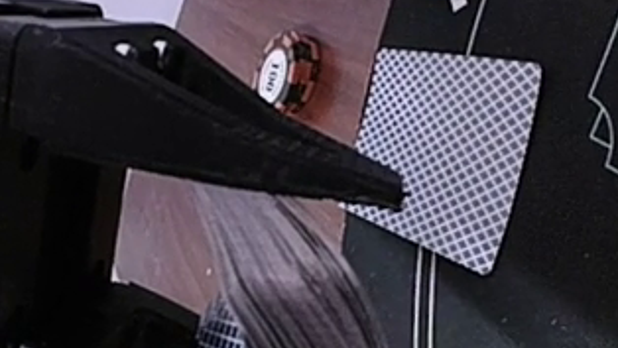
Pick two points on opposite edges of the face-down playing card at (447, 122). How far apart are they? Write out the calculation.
True size ~ 6.2 cm
Edge pixels: (419, 245), (463, 55)
Size in pixels = sqrt((463 - 419)**2 + (245 - 55)**2) = 195 px
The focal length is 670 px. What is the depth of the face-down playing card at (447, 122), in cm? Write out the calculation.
Distance from the camera = focal length * true size / size in pixels = 670 * 6.2 / 195 = 21.3 cm
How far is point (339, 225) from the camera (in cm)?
26.2
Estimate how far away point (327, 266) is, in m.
0.108
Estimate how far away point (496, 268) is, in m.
0.181
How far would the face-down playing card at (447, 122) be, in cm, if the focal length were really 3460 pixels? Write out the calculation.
Distance from the camera = focal length * true size / size in pixels = 3460 * 6.2 / 195 = 110.0 cm
